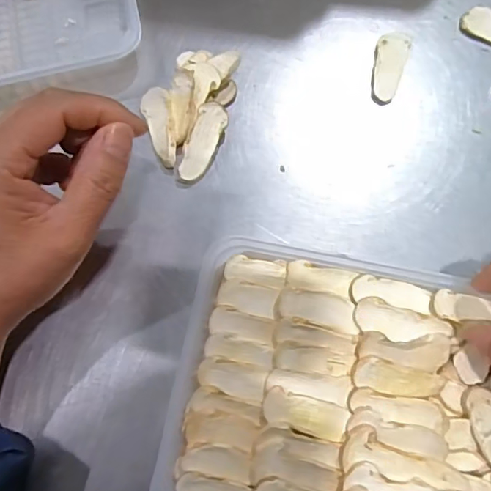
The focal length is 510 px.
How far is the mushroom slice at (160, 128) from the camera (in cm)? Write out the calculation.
Edges: (156, 87), (165, 168)
Physical size ~ 5.5 cm
Size in the image = sqrt((165 - 156)**2 + (168 - 87)**2) = 81 px
Depth = focal length * physical size / size in the image = 510 * 5.5 / 81 = 34.6 cm
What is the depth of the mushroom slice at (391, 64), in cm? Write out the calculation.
Edges: (400, 34), (377, 103)
Physical size ~ 5.0 cm
Size in the image = sqrt((400 - 377)**2 + (103 - 34)**2) = 73 px
Depth = focal length * physical size / size in the image = 510 * 5.0 / 73 = 34.9 cm
